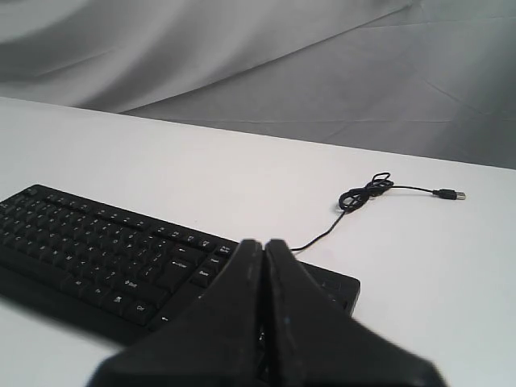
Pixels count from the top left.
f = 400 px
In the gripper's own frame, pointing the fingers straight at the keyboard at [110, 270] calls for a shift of 5.4 inches left and 5.4 inches down.
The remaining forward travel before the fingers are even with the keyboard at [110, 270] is 8.7 inches.
